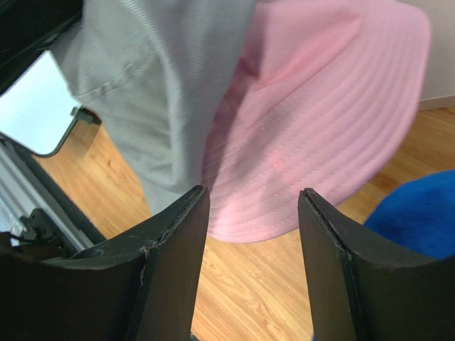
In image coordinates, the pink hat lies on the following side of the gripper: right.
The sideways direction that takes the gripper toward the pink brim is right.
